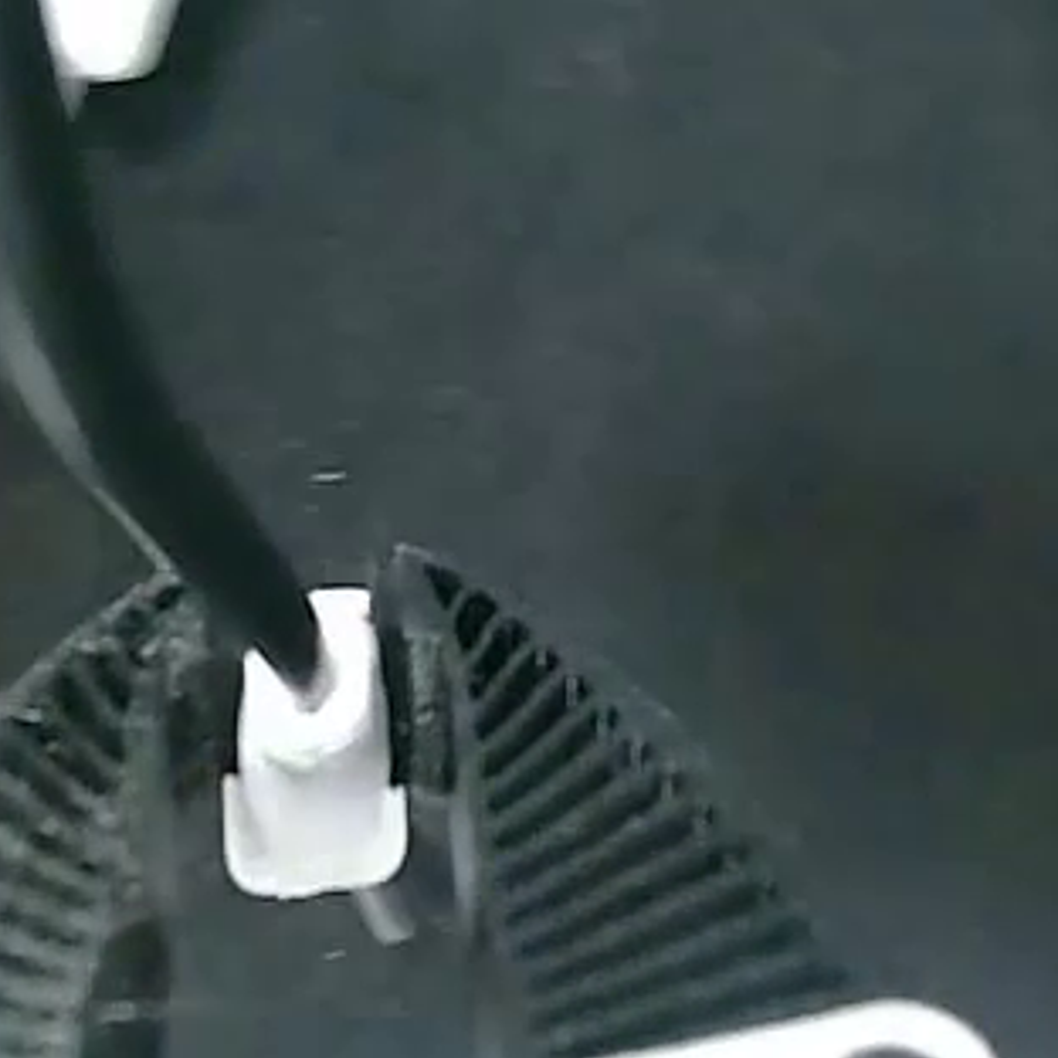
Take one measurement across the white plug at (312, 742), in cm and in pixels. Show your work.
Real span ~ 1.2 cm
Edge pixels: (239, 742), (388, 742)
Apparent span = 388 - 239 = 149 px
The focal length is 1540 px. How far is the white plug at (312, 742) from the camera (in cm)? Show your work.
Depth = focal length * real span / apparent span = 1540 * 1.2 / 149 = 12.4 cm
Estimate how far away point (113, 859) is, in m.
0.095
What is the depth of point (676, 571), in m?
0.208
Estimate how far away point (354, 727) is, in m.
0.122
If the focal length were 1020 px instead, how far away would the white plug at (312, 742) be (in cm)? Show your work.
Depth = focal length * real span / apparent span = 1020 * 1.2 / 149 = 8.2 cm
